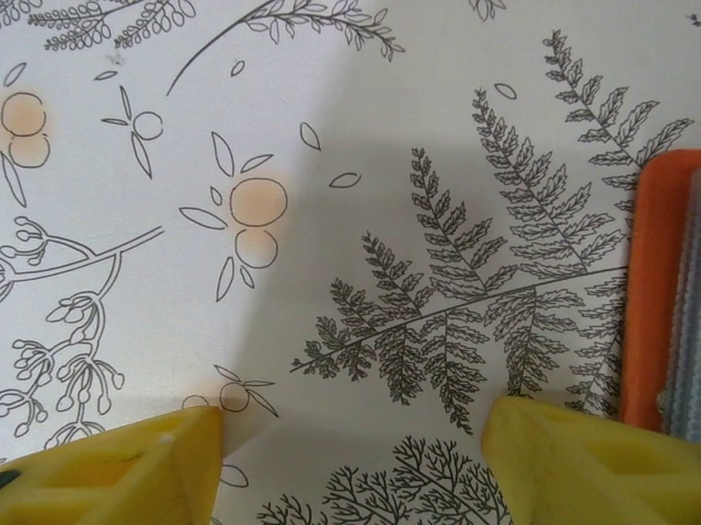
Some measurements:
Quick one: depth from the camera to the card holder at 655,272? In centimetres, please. 8.6 centimetres
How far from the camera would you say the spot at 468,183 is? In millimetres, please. 91 millimetres
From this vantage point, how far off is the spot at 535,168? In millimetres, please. 90 millimetres
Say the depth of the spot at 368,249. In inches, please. 3.6 inches
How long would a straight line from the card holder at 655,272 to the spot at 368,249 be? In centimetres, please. 5.9 centimetres
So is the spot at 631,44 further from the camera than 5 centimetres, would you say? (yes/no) Yes
